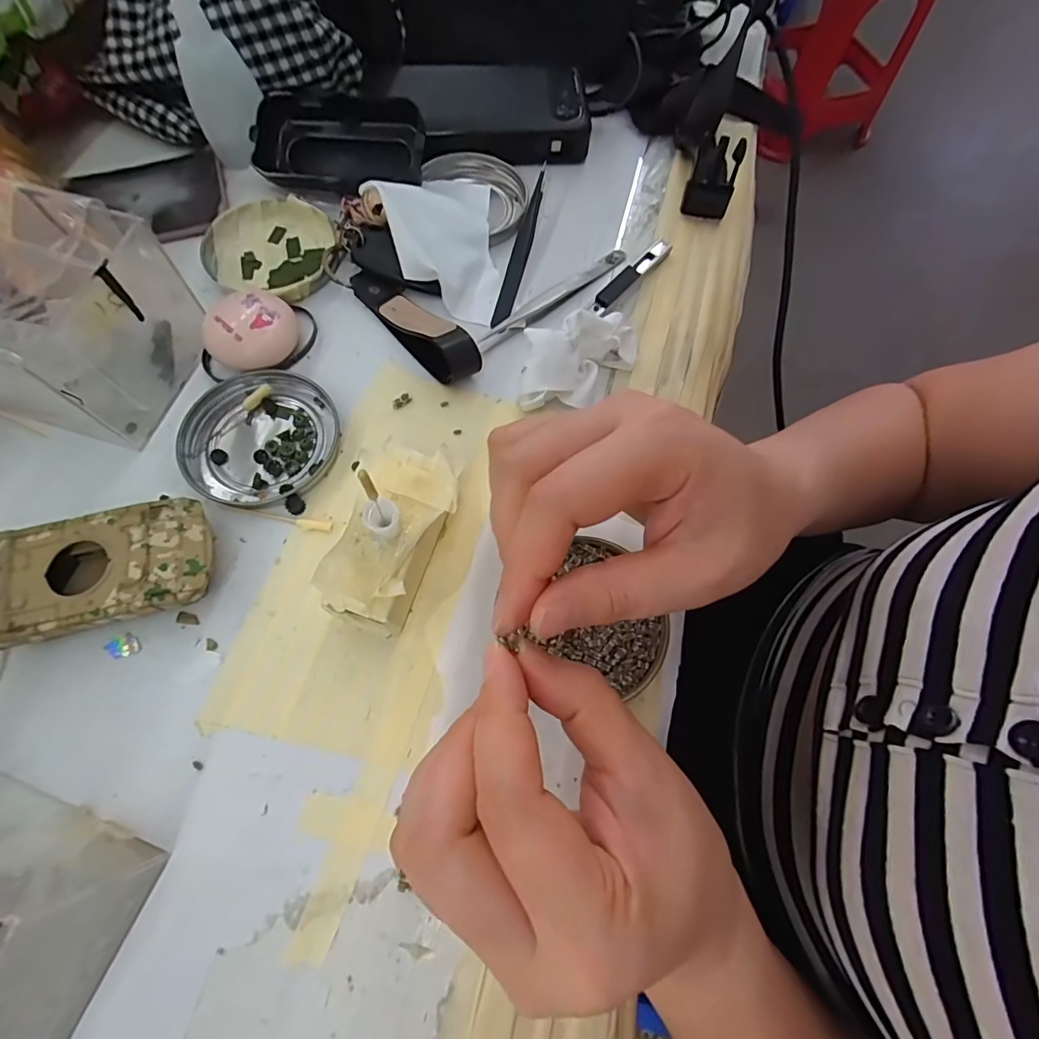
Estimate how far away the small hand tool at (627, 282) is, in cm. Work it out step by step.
Edge pixels: (592, 309), (667, 243)
True size across the view ≈ 6.2 cm
Size in pixels = √((667 - 592)² + (309 - 243)²) = 100 px
Focal length ≈ 490 px
Depth = focal length · true size / size in pixels = 490 · 6.2 / 100 = 30.4 cm
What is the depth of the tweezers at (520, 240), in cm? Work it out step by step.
Edge pixels: (543, 170), (499, 325)
True size across the view ≈ 10.4 cm
Size in pixels = √((543 - 499)² + (325 - 170)²) = 161 px
Depth = focal length · true size / size in pixels = 490 · 10.4 / 161 = 31.7 cm
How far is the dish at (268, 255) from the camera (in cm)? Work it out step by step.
Edge pixels: (201, 243), (337, 243)
True size across the view ≈ 8.5 cm
Size in pixels = 337 - 201 = 136 px
Depth = focal length · true size / size in pixels = 490 · 8.5 / 136 = 30.6 cm
